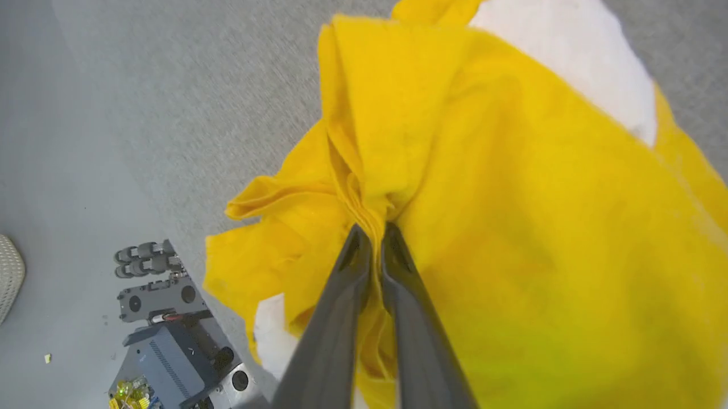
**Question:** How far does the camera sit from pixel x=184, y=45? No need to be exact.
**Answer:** About 6 inches

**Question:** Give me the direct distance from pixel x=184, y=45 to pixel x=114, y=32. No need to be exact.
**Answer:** About 2 inches

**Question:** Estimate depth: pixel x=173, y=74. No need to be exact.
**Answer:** About 6 inches

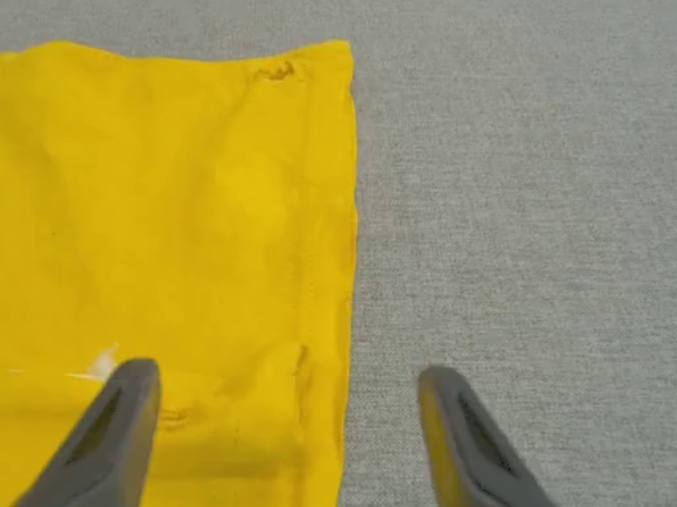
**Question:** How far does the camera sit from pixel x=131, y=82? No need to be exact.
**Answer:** About 10 inches

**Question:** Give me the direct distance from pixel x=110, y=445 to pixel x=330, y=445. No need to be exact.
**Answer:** About 3 inches

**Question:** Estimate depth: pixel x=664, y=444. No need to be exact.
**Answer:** About 7 inches

